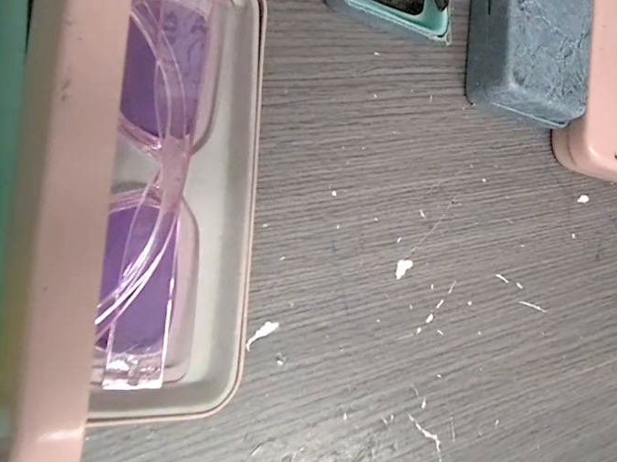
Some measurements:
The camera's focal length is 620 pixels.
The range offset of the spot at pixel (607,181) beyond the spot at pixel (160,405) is 13.0cm.
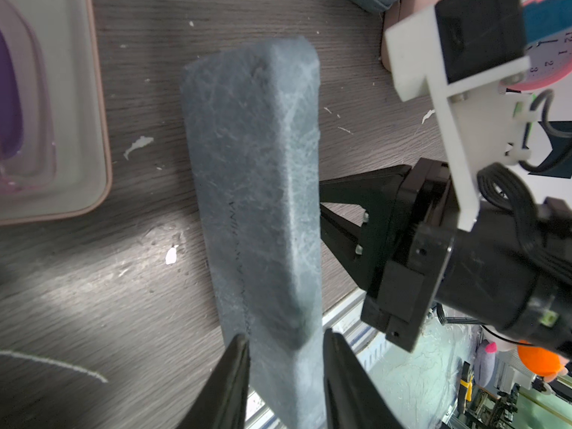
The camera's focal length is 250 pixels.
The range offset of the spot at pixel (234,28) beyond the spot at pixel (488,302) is 2.7cm.
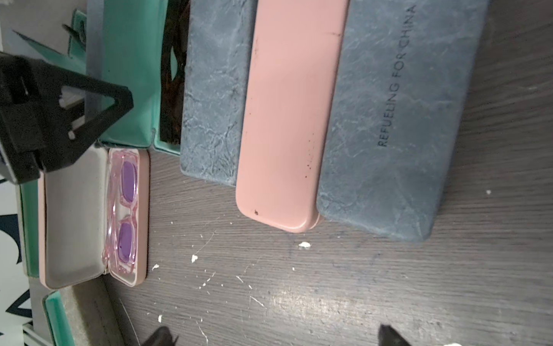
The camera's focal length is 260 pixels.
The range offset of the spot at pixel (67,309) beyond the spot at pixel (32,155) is 16.2cm.
